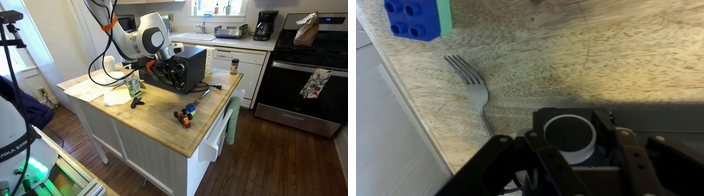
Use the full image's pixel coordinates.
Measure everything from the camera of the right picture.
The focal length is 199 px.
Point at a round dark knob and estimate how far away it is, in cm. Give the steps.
Location: (568, 133)
Opposite edges: (554, 117), (591, 155)
Size in pixels = sqrt((591 - 554)^2 + (155 - 117)^2) = 53 px
True size: about 4.4 cm
Depth = focal length * true size / size in pixels = 199 * 4.4 / 53 = 16.5 cm
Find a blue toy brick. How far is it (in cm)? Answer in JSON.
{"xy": [413, 20], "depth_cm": 15.9}
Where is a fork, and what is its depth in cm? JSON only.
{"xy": [477, 94], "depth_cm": 24.4}
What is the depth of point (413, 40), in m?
0.219
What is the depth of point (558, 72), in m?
0.210
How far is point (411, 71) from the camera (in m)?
0.246
